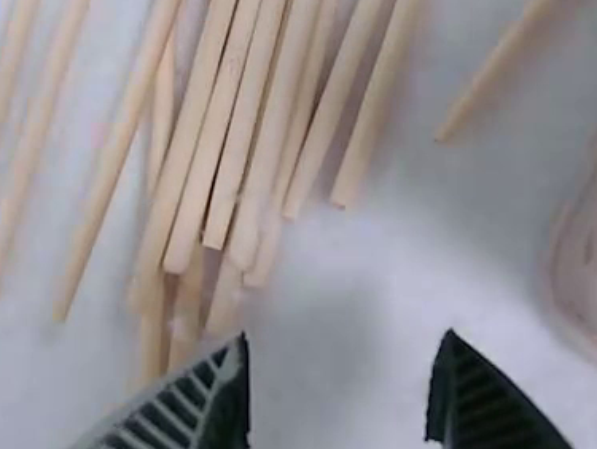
### From this vantage point, how far off is the chopsticks at pixel column 247, row 83?
1. 6 centimeters
2. 10 centimeters
3. 17 centimeters
3

### Let me know the depth of the spot at column 545, row 78.
1. 16 centimeters
2. 9 centimeters
3. 27 centimeters
4. 5 centimeters
1

### I want to know how far the spot at column 527, row 78 is from the camera.
1. 16 centimeters
2. 9 centimeters
3. 6 centimeters
1

### What's the z-distance of the spot at column 215, row 339 from the camera?
1. 4 centimeters
2. 17 centimeters
3. 2 centimeters
4. 8 centimeters
2

### What distance is the spot at column 314, row 320 from the camera at?
1. 16 centimeters
2. 8 centimeters
1

